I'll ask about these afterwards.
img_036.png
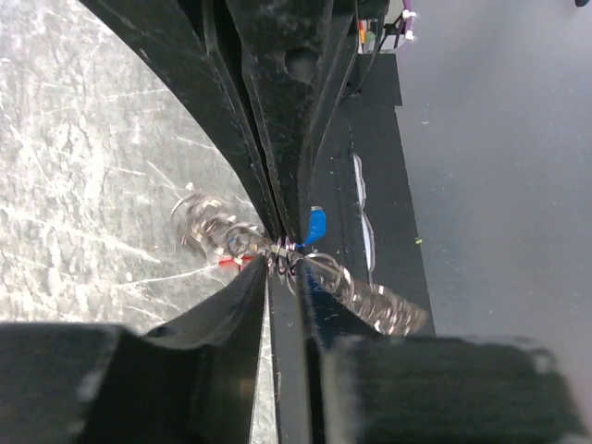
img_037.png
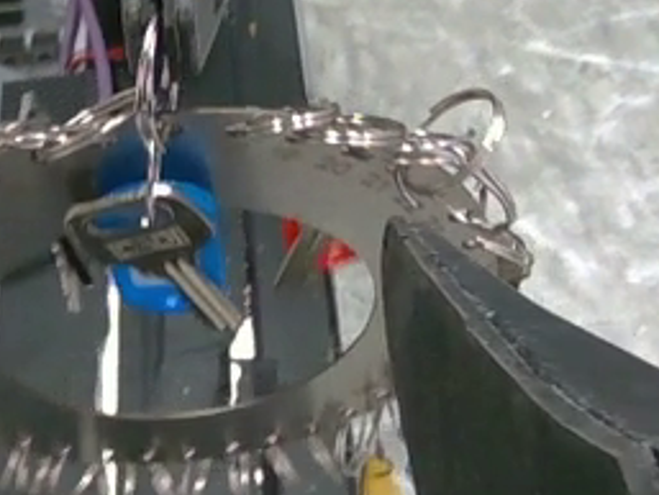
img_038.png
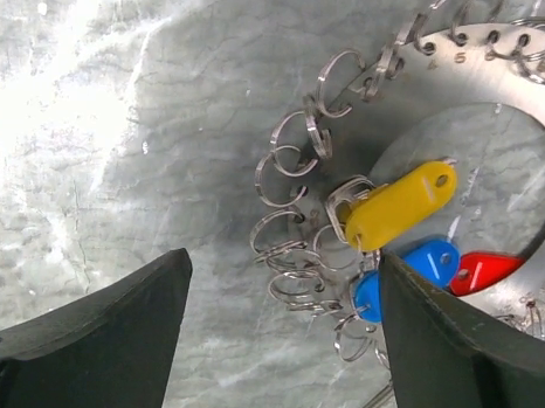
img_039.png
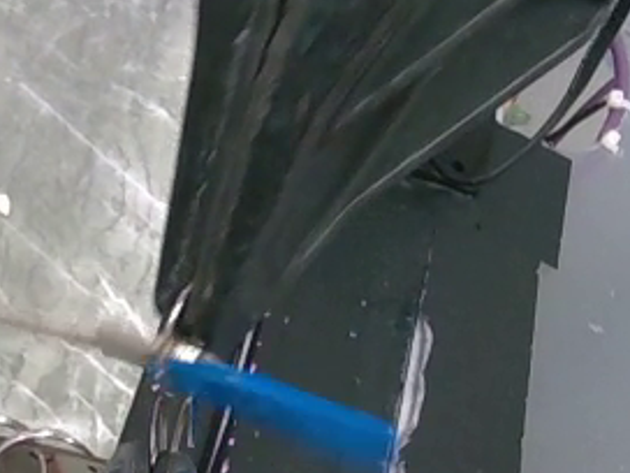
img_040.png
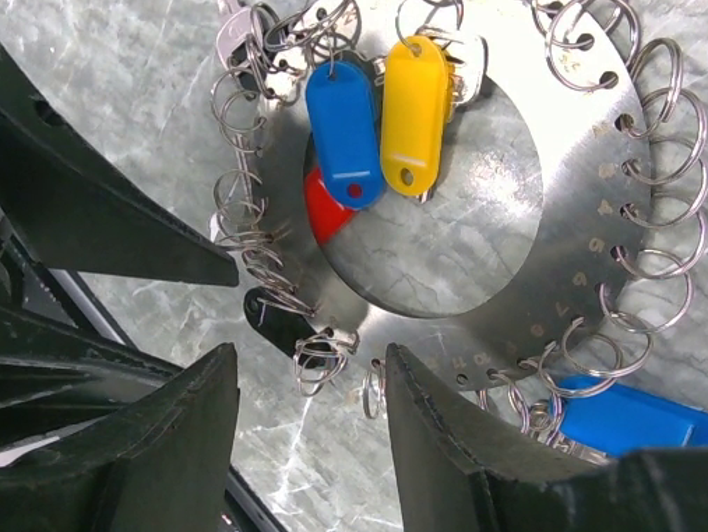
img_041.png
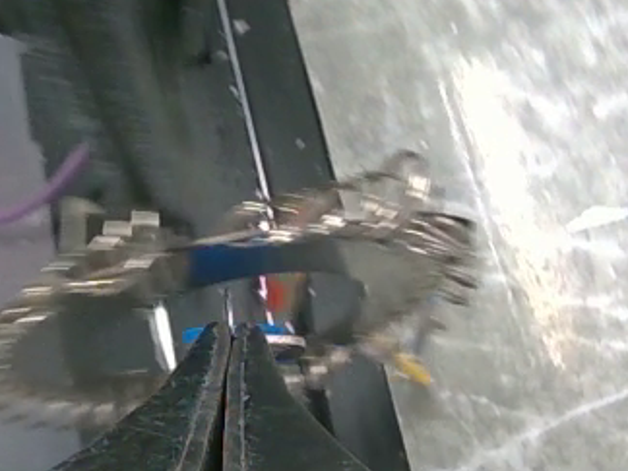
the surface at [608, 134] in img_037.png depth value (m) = 0.52
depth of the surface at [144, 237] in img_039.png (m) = 0.35
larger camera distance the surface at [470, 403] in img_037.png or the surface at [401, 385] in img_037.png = surface at [401, 385] in img_037.png
